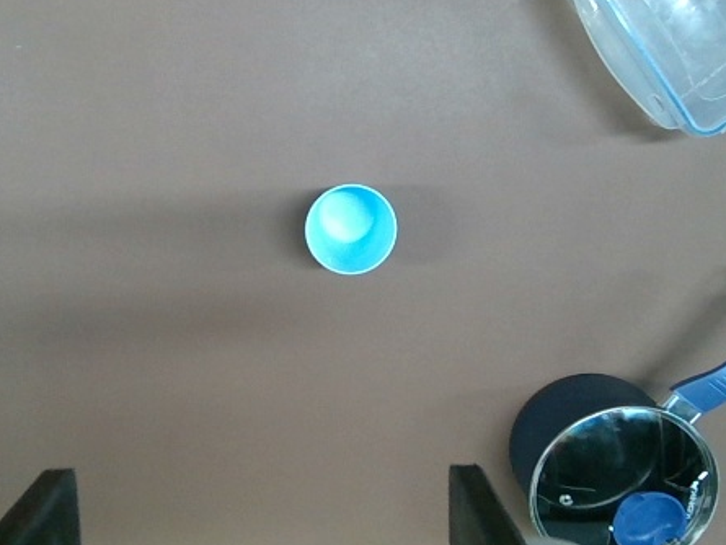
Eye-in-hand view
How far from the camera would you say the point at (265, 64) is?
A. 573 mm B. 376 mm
A. 573 mm
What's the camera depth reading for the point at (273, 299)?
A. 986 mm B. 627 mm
B. 627 mm
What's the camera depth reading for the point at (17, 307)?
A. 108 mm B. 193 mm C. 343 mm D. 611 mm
D. 611 mm
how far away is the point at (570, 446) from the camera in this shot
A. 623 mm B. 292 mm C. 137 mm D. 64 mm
A. 623 mm
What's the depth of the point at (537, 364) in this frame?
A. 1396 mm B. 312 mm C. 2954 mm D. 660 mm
D. 660 mm
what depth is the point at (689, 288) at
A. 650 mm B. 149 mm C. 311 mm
A. 650 mm
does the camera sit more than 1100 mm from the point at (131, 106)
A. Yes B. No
B. No
